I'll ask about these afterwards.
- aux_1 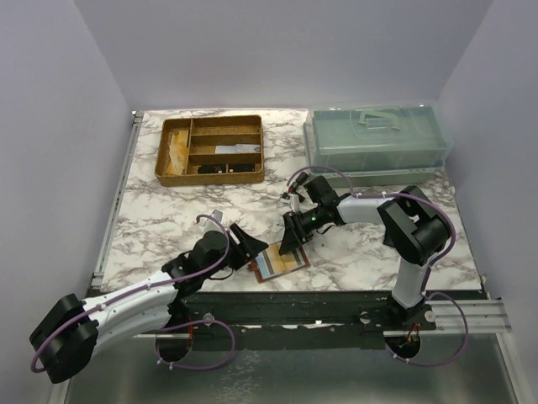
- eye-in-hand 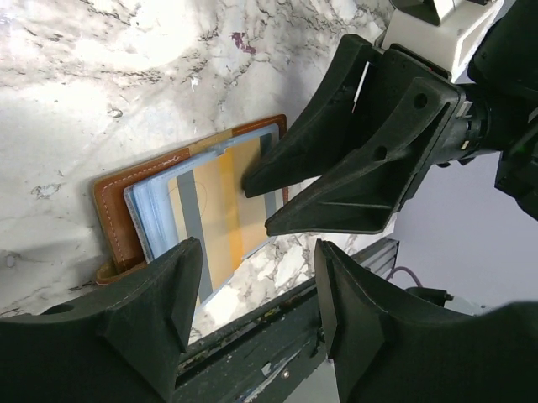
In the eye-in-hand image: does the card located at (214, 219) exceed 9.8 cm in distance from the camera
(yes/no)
Yes
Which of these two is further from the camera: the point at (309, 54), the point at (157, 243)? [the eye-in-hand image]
The point at (309, 54)
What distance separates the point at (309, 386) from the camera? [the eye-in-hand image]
46.4 cm
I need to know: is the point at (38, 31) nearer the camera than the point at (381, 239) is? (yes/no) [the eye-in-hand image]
Yes
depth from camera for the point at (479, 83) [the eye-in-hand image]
23.2 cm
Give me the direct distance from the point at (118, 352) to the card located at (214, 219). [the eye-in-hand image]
14.0 cm
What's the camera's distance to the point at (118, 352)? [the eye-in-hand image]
6.9 cm
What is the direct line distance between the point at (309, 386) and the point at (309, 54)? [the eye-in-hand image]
42.8 cm
